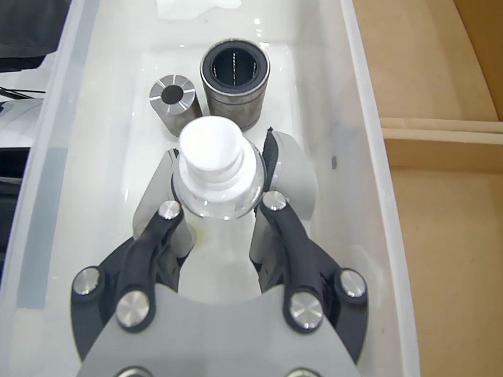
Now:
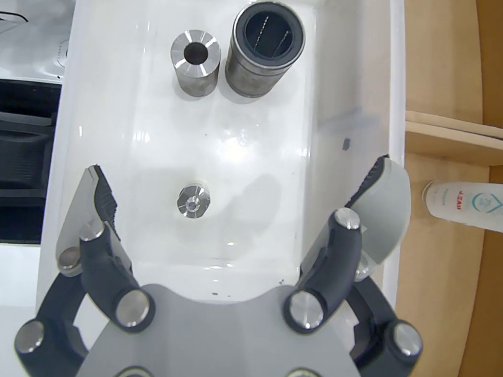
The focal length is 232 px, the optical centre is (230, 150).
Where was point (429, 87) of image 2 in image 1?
[428, 99]
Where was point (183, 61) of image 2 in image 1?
[161, 104]
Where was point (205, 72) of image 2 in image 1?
[182, 110]
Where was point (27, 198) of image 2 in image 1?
hidden
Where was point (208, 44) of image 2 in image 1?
[182, 85]
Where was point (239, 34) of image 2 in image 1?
[206, 71]
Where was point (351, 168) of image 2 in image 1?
[342, 189]
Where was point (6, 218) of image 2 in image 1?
hidden
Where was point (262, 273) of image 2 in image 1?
hidden
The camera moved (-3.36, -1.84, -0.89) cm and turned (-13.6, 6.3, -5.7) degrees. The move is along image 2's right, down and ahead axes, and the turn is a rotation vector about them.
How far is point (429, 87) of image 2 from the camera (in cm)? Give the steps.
In image 1: (428, 99)
Lens distortion: too large to triangulate
Estimated depth ≈ 23.9 cm
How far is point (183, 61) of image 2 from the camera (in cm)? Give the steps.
In image 1: (161, 104)
Lens distortion: small
Corrected for the turn = (161, 104) rotated by (13.6, -6.3, 5.7) degrees = (133, 30)
Shift in x = 133 - 183 = -50 px
Pixels from centre = 133 - 230 = -97 px
Depth = (focal length * move right - pixels from centre * move ahead) / shift = (232 * (-3.36) - (-97) * (-0.89)) / (-50) = (-779.52 - 86.33) / (-50) = -865.85 / (-50) = 17.3 cm
